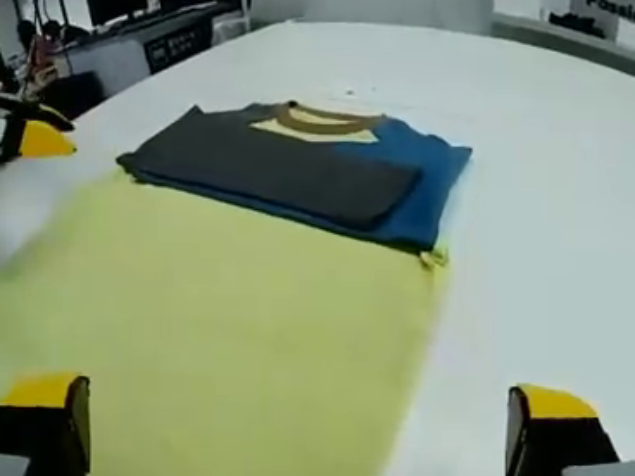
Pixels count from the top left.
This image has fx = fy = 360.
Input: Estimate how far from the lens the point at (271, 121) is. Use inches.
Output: 16 inches
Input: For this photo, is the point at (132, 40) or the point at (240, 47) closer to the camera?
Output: the point at (240, 47)
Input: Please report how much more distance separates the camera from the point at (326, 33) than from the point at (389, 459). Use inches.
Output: 27 inches
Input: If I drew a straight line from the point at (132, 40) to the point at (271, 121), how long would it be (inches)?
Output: 76 inches
